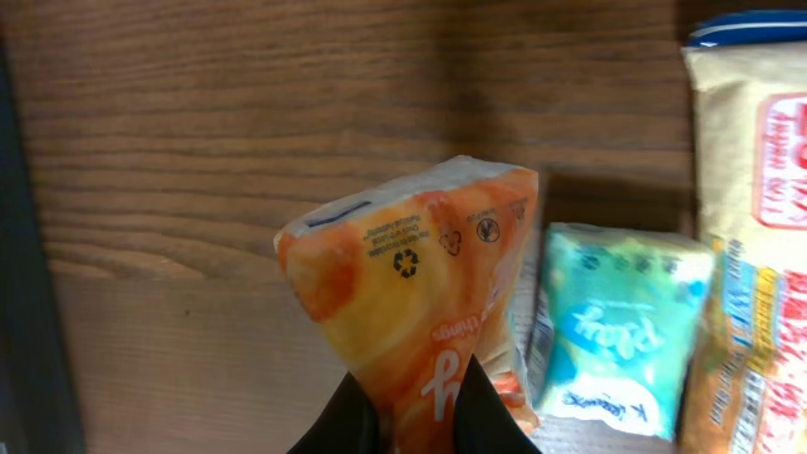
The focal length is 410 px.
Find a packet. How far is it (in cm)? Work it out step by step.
Location: (626, 276)
Opposite edges: (600, 420), (634, 231)
Size in pixels = sqrt((634 - 600)^2 + (420 - 231)^2) = 192 px
Actual size ≈ 6.9 cm
Depth = focal length * actual size / size in pixels = 410 * 6.9 / 192 = 14.7 cm
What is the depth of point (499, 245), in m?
0.079
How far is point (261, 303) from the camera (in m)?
0.207
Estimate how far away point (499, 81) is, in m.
0.158
